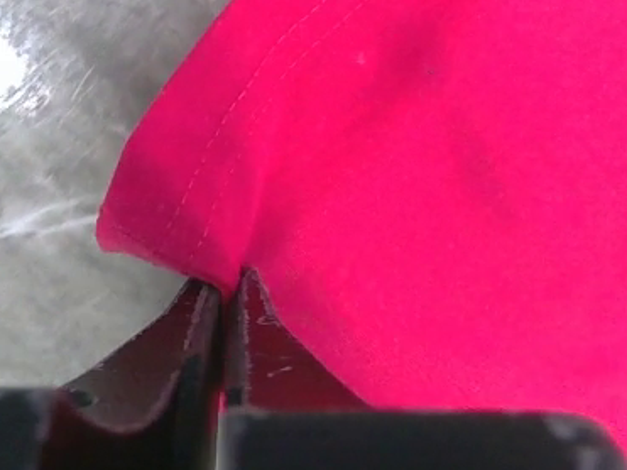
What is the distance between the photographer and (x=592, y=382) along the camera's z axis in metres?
0.207

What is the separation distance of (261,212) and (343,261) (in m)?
0.027

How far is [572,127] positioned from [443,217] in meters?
0.039

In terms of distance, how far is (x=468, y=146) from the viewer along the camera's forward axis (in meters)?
0.169

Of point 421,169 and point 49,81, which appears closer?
point 49,81

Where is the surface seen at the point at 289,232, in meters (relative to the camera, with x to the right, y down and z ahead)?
(-0.006, -0.001, 0.168)

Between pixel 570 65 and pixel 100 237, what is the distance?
0.399ft

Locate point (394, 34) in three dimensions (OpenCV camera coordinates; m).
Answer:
(0.019, -0.047, 0.154)

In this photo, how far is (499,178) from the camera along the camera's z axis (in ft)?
0.571

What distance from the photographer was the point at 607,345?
20.3cm

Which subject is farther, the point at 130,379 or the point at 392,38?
the point at 392,38

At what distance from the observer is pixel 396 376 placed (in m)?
0.193

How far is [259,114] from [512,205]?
7.2 cm

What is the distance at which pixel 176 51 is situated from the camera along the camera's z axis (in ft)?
0.461

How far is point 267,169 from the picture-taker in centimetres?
16.0

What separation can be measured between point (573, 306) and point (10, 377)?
0.508 ft

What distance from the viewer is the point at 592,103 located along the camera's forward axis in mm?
172

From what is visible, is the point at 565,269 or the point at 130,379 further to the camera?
the point at 565,269

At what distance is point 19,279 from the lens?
0.154 meters

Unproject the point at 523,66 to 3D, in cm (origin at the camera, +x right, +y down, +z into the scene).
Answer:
(5.1, -4.1, 16.3)

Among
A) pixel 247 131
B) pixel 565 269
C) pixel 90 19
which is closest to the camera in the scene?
pixel 90 19

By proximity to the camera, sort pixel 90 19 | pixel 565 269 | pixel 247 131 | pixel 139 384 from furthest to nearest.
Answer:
pixel 565 269
pixel 247 131
pixel 90 19
pixel 139 384

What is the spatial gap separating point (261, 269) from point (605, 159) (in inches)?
3.74
